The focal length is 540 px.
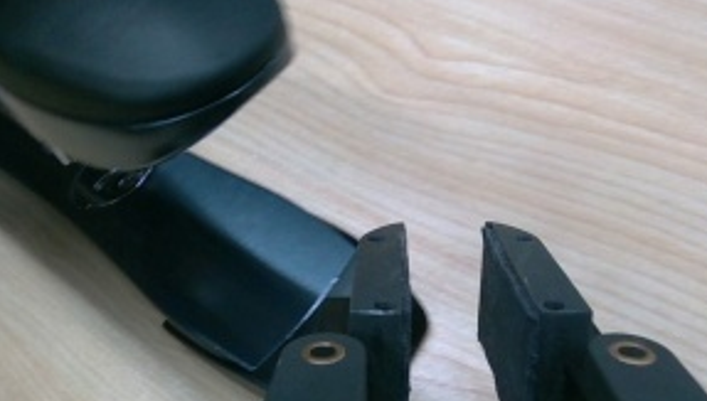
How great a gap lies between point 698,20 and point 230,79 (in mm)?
210

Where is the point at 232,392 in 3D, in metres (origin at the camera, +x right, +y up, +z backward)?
(-0.032, -0.051, -0.143)

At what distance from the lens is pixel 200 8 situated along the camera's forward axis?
71 mm

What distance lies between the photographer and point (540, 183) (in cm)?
16.8

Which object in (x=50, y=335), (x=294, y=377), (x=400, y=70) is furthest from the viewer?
(x=400, y=70)

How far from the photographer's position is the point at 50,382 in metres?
0.154

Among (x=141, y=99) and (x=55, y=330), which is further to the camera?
(x=55, y=330)

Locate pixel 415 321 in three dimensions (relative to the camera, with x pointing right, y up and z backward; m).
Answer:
(0.017, -0.034, -0.147)

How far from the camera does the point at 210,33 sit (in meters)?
0.069

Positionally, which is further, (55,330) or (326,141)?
(326,141)

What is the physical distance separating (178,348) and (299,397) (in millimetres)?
104

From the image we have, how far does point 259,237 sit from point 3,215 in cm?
10.3

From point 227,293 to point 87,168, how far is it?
0.218 ft

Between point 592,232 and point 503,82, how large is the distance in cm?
7.0

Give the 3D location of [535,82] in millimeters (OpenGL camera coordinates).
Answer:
(67, 44, -195)

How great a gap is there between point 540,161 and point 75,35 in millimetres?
140

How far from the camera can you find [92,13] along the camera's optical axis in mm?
74

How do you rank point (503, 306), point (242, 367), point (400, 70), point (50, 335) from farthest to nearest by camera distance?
point (400, 70), point (50, 335), point (242, 367), point (503, 306)

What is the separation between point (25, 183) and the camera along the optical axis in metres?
0.184

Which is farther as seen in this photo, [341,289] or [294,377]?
[341,289]

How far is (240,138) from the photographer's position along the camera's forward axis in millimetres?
200

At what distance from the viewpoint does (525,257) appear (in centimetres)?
8.6

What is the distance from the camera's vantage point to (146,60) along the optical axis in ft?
0.223
